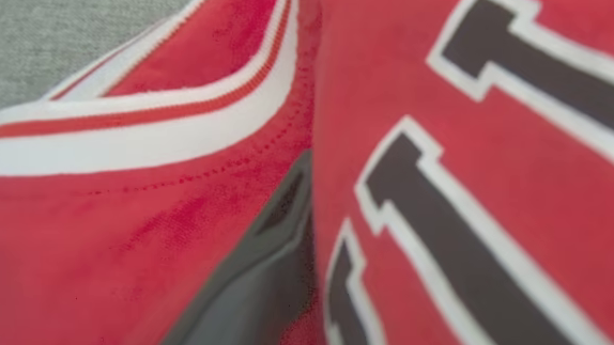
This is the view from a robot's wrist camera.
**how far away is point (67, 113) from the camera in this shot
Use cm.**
13.2 centimetres

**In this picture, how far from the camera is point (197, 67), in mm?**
137 millimetres

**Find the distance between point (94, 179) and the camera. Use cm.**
12.5 centimetres

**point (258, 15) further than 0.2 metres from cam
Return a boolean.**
false

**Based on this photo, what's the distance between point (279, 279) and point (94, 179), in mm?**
58 millimetres

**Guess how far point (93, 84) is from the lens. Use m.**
0.138 metres

